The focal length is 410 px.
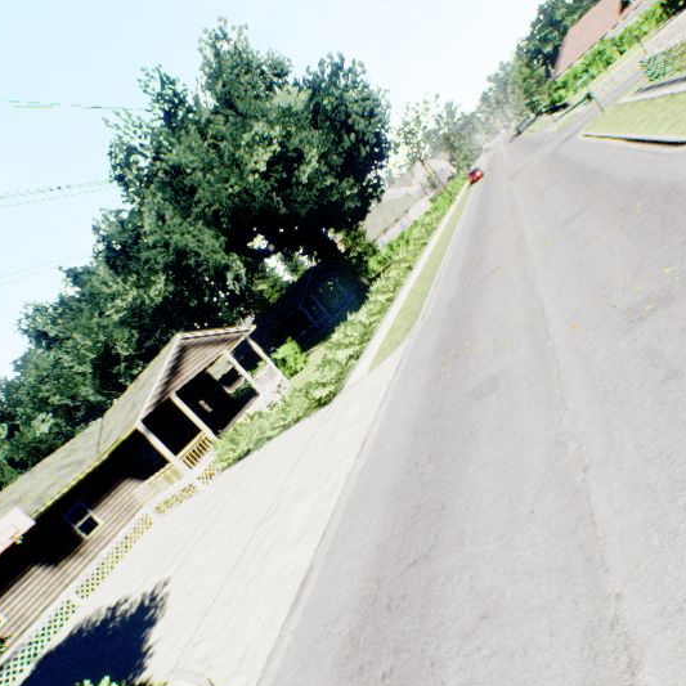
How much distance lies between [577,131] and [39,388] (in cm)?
7381

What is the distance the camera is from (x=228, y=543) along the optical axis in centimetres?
1097

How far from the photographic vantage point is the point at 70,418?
6240 centimetres

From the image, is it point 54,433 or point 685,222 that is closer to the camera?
point 685,222

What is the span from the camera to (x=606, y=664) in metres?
3.15

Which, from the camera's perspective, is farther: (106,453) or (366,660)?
(106,453)

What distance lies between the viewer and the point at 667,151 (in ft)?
41.6

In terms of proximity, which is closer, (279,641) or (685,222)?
(279,641)

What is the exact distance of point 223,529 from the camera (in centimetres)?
1230

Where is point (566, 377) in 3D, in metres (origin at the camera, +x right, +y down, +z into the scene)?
(3.49, 0.57, 6.70)

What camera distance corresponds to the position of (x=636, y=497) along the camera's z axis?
165 inches

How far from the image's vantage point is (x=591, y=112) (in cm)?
3223

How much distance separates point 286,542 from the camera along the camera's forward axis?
8.43 m

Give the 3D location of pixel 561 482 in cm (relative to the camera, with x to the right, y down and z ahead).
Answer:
(258, 167, 497)

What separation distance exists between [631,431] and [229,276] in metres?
27.9

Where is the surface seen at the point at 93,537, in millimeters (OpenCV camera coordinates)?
(-12056, 9374, 18524)

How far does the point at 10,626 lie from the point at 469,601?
1985cm

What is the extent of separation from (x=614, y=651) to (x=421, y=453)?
183 inches

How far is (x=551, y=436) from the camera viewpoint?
18.9ft

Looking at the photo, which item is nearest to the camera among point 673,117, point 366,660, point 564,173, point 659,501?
point 659,501

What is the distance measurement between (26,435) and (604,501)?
7522cm

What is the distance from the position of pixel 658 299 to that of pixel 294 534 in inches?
307

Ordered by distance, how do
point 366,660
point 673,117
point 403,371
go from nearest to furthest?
point 366,660 < point 403,371 < point 673,117
